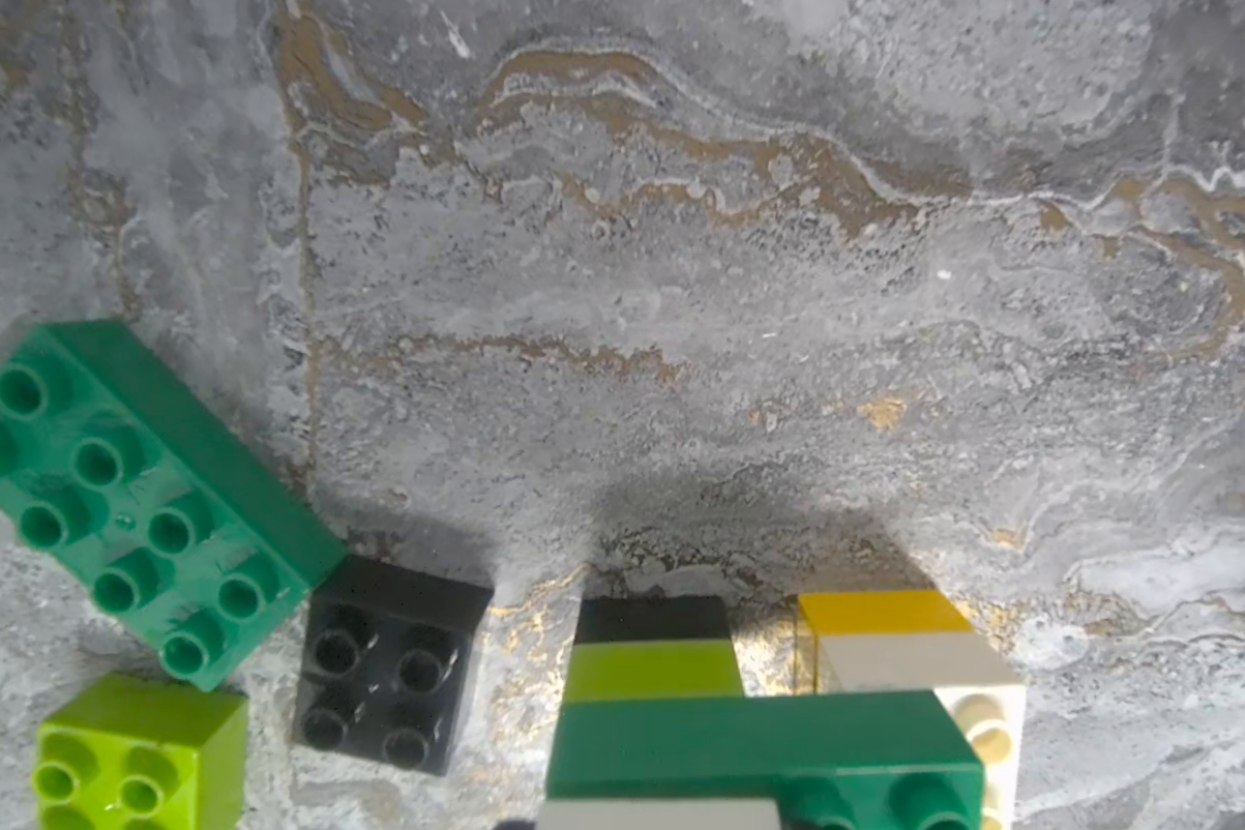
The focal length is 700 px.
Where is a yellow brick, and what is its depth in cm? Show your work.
Pixel: (916, 612)
Edges: (803, 616), (959, 611)
Apparent span = √((959 - 803)² + (616 - 611)²) = 156 px
Physical span ≈ 3.1 cm
Depth = focal length · physical span / apparent span = 700 · 3.1 / 156 = 13.9 cm
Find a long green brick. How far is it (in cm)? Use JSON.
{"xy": [88, 443], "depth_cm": 11.6}
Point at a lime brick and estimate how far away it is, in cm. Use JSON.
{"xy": [136, 779], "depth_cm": 13.4}
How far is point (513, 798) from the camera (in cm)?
15.7
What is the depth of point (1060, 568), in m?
0.14
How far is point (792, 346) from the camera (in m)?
0.13
